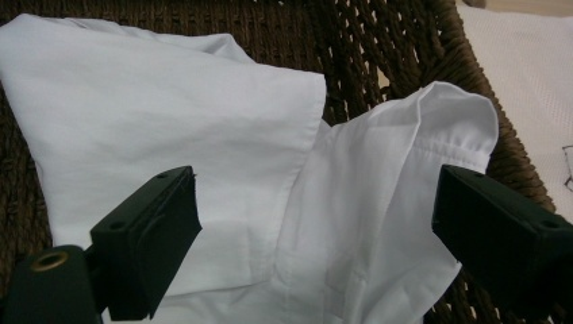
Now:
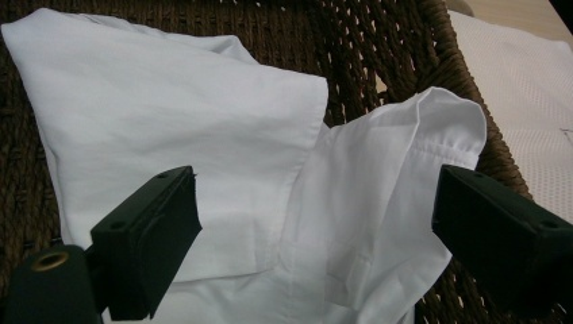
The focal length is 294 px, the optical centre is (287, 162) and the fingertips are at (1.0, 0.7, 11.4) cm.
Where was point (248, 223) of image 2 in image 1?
[242, 232]
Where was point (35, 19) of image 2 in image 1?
[15, 26]
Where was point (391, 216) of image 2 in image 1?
[394, 220]
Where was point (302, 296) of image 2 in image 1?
[299, 309]
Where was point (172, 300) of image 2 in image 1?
[164, 314]
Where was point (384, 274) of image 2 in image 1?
[387, 285]
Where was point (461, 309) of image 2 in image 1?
[474, 321]
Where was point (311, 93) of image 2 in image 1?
[308, 92]
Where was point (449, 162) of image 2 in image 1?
[455, 163]
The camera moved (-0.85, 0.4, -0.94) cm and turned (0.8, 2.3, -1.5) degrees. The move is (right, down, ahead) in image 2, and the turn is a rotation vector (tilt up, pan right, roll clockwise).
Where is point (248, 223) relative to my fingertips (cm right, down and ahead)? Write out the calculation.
In image 1: (242, 232)
Lens distortion: small
With the camera's turn undone = (242, 232) rotated by (-0.8, -2.3, 1.5) degrees = (228, 235)
Shift in x = 228 − 248 = -20 px
Pixels from centre = 228 − 287 = -59 px
Depth = (focal length × move right − pixels from centre × move ahead) ÷ shift = (294 × (-0.85) − (-59) × (-0.94)) ÷ (-20) = (-249.9 − 55.46) ÷ (-20) = -305.36 ÷ (-20) = 15.3 cm
Right of the camera = (x − centre x) × depth ÷ focal length = (248 − 287) × 15.3 ÷ 294 = -2.0 cm
Down from the camera = (y − centre y) × depth ÷ focal length = (223 − 162) × 15.3 ÷ 294 = 3.2 cm
From the fingertips = (right, down, depth) − fingertips = (-2.0, 3.2, 15.3) − (1.0, 0.7, 11.4) = (-3.0, 2.5, 3.9) cm
If I closed now, would that point be between the fingertips? no
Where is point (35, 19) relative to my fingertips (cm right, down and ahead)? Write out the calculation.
In image 1: (15, 26)
Lens distortion: small
With the camera's turn undone = (15, 26) rotated by (-0.8, -2.3, 1.5) degrees = (-2, 18)
Shift in x = -2 − 35 = -37 px
Pixels from centre = -2 − 287 = -289 px
Depth = (focal length × move right − pixels from centre × move ahead) ÷ shift = (294 × (-0.85) − (-289) × (-0.94)) ÷ (-37) = (-249.9 − 271.66) ÷ (-37) = -521.56 ÷ (-37) = 14.1 cm
Right of the camera = (x − centre x) × depth ÷ focal length = (35 − 287) × 14.1 ÷ 294 = -12.1 cm
Down from the camera = (y − centre y) × depth ÷ focal length = (19 − 162) × 14.1 ÷ 294 = -6.9 cm
From the fingertips = (right, down, depth) − fingertips = (-12.1, -6.9, 14.1) − (1.0, 0.7, 11.4) = (-13.1, -7.6, 2.7) cm
If I closed now, would that point be between the fingertips? no
